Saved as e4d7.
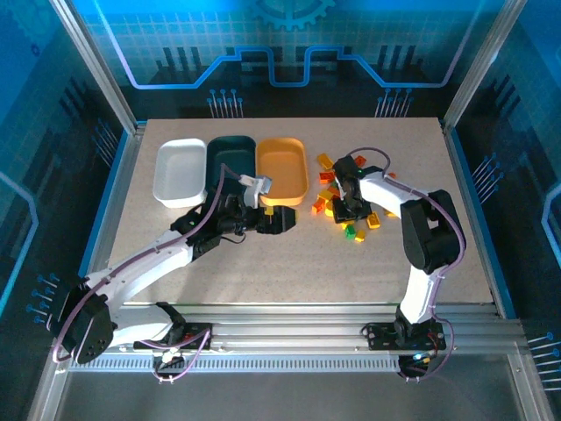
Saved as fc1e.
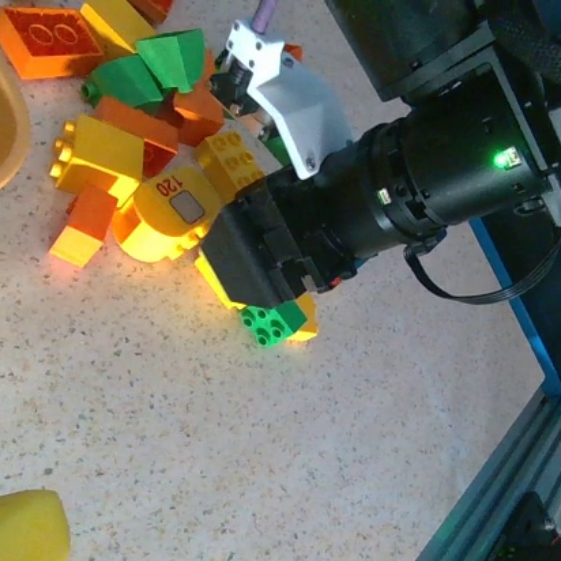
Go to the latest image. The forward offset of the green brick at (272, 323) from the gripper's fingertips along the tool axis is 10in.
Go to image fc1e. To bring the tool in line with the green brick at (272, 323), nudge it left.
